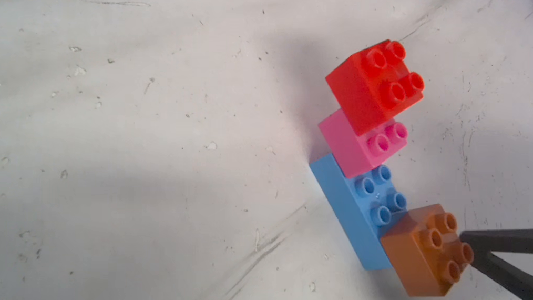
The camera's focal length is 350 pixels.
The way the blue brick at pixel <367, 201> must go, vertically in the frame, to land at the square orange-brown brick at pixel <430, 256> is down.
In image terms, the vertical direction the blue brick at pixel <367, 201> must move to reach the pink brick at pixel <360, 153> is up.
